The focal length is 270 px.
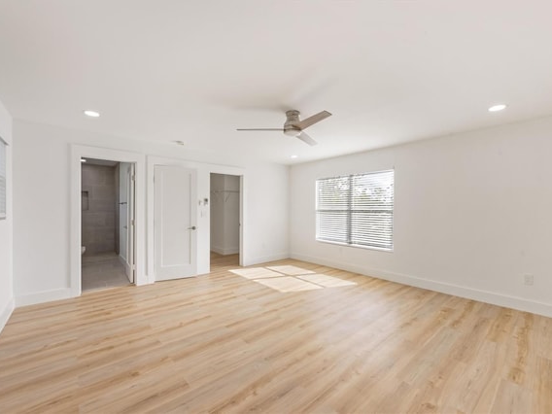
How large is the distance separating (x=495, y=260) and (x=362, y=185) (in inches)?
93.4

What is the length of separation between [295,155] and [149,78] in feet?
11.0

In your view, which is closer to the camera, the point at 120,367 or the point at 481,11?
the point at 481,11

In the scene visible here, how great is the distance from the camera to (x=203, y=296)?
12.5 ft

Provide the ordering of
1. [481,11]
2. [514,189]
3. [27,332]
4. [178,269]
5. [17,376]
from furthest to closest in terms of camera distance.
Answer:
[178,269] > [514,189] > [27,332] > [17,376] > [481,11]

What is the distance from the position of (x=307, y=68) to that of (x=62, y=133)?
357 centimetres

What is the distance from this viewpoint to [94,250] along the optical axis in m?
7.05

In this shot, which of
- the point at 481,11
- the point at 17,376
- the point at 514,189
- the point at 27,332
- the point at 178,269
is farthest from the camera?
the point at 178,269

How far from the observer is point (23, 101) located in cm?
286

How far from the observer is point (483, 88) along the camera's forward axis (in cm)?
238

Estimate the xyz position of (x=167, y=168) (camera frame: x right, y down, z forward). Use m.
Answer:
(-1.84, -0.66, 4.61)

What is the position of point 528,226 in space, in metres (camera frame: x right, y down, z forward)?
(3.13, 0.25, 3.19)

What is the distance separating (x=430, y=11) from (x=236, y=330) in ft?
9.83

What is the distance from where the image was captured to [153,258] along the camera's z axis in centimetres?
448

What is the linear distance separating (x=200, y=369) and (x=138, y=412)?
0.51m

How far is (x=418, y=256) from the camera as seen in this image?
13.9ft

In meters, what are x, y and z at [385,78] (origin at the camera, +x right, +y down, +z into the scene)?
(0.92, -1.09, 2.21)

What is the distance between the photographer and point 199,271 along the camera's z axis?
16.5 ft

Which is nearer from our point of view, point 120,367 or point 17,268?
point 120,367

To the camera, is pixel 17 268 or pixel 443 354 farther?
pixel 17 268

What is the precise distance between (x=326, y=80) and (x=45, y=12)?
73.4 inches

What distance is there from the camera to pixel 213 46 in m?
1.83

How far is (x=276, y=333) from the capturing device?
269 cm
